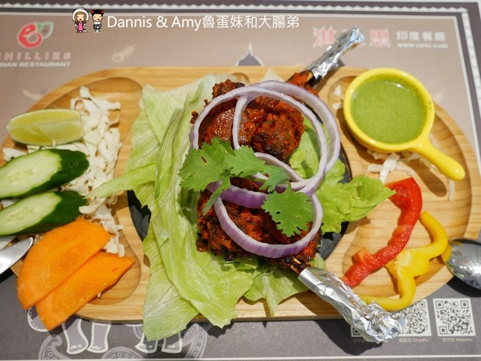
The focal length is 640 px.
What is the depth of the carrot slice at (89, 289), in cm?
40.0
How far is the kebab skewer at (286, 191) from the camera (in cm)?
41.3
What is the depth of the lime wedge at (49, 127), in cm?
43.4
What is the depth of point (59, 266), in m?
0.40
